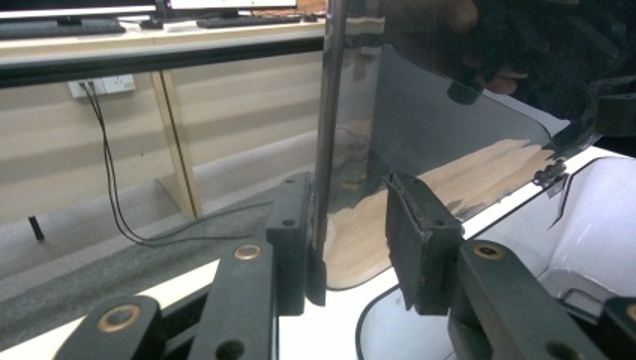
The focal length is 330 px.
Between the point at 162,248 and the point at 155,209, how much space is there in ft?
0.933

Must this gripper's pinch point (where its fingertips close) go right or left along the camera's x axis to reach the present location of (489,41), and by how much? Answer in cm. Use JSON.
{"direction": "right", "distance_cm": 4.6}

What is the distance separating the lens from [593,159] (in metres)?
0.207

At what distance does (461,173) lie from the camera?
14.5 centimetres

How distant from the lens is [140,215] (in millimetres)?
1422

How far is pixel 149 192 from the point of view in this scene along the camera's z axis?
5.111ft

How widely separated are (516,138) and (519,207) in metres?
0.038

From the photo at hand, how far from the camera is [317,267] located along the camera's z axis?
9.4 centimetres

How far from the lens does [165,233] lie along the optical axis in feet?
4.364

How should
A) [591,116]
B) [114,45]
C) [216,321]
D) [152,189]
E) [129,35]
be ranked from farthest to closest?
[152,189]
[129,35]
[114,45]
[591,116]
[216,321]

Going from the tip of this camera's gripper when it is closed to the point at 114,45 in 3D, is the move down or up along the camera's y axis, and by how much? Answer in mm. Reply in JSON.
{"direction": "up", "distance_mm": 393}

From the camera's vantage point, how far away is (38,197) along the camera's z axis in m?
1.019

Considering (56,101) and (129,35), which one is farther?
(129,35)

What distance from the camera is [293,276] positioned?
80mm

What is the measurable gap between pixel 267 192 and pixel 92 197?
2.386ft

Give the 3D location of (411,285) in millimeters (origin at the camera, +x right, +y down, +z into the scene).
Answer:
(24, 27, 81)

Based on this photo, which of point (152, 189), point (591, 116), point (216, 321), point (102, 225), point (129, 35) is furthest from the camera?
point (152, 189)

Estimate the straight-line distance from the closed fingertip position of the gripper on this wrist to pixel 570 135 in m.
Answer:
0.165

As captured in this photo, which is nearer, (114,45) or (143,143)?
(114,45)

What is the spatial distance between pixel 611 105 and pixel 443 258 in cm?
18.9

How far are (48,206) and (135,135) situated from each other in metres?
0.349

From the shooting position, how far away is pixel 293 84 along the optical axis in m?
1.420

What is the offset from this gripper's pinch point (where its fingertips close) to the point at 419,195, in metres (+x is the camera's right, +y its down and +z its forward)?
(0.018, -0.002, -0.022)

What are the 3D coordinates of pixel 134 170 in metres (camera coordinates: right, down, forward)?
(-0.656, -0.034, 1.160)

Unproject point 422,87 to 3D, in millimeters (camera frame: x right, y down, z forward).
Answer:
(31, -27, 95)

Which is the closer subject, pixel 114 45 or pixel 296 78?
pixel 114 45

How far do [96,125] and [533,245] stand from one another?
3.901 ft
